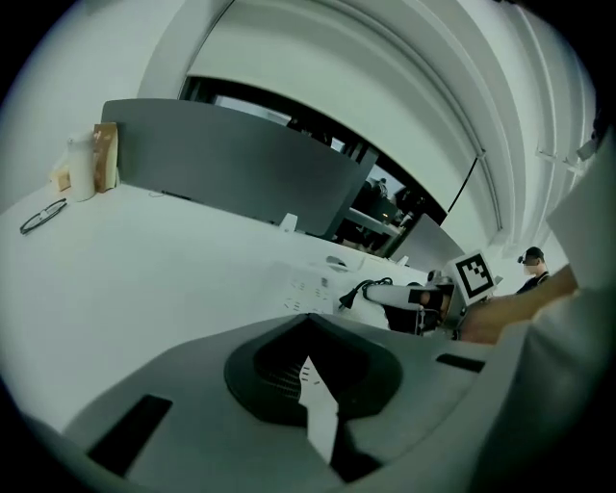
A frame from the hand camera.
(1) Which sits in front relative to the camera, the spot at (338, 195) or the spot at (432, 180)? Tell me briefly.
Solution: The spot at (338, 195) is closer.
(2) Which sits in front relative to the camera, the spot at (249, 313) or the spot at (382, 120)? Tell me briefly.
Solution: The spot at (249, 313) is closer.
(3) Which sits in front relative to the camera, the spot at (355, 192) or the spot at (188, 301)? Tell me briefly.
Solution: The spot at (188, 301) is closer.
